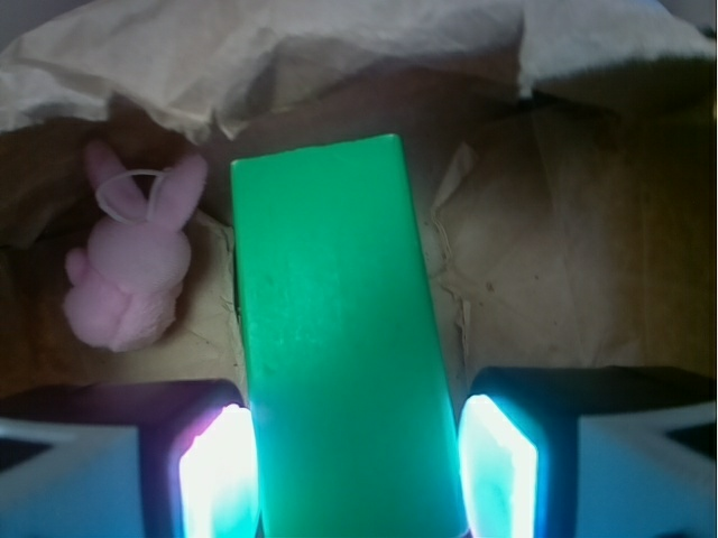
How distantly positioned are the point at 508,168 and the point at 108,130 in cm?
15.5

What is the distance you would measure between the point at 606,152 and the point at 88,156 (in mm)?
192

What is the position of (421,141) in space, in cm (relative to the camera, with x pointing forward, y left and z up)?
(16.1, -3.5, 5.8)

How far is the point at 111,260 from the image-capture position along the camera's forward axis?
0.444 feet

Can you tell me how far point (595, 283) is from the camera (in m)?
0.159

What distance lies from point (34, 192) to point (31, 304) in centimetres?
6.8

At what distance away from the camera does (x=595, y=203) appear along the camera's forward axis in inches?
5.95

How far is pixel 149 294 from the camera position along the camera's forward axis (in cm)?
14.4

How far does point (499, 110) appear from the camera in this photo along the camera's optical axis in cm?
15.2

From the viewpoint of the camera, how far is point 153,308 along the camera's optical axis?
0.488ft

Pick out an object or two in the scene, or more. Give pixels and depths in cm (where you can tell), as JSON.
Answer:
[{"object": "fuzzy pink toy rabbit", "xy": [129, 263], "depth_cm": 13.6}, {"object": "green block", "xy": [342, 349]}]

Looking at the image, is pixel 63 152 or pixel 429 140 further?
pixel 429 140

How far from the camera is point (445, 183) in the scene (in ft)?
0.531

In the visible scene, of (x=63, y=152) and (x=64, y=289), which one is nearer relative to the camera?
(x=63, y=152)

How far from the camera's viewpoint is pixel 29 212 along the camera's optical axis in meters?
0.139

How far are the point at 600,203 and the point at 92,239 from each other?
20.5 centimetres

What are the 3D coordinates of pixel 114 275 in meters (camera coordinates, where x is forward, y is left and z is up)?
(0.137, 0.086, 0.000)
